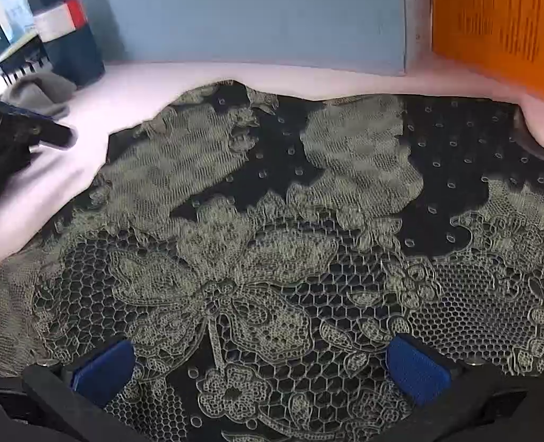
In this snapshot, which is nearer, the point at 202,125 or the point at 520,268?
the point at 520,268

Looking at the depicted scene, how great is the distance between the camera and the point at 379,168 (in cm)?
21.0

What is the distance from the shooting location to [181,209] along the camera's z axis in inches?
8.13

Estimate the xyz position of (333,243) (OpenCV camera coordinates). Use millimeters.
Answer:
(27, 10, 176)

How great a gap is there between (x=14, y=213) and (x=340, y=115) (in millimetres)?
228

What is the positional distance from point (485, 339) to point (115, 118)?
1.000ft

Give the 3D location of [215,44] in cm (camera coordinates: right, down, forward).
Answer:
(-5.6, -18.3, 38.5)

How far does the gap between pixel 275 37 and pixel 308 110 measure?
0.431ft

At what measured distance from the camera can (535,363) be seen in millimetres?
118

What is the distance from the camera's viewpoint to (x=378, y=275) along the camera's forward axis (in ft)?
0.527

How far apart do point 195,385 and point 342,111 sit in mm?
194

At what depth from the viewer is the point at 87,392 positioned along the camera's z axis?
8.8 centimetres

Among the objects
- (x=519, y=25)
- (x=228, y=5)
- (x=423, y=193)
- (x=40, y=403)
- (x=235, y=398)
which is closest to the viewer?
(x=40, y=403)

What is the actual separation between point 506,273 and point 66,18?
479 millimetres

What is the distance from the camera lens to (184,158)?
0.792 feet

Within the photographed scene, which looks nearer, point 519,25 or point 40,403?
point 40,403

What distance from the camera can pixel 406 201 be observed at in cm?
19.0

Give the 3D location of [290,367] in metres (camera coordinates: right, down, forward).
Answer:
(0.007, 0.052, 0.135)

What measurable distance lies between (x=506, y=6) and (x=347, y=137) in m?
0.197

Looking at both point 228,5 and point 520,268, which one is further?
point 228,5

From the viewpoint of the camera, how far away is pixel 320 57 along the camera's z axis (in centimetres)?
33.8

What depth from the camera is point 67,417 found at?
0.062 meters

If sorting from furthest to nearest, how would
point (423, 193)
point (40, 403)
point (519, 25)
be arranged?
point (519, 25) > point (423, 193) > point (40, 403)
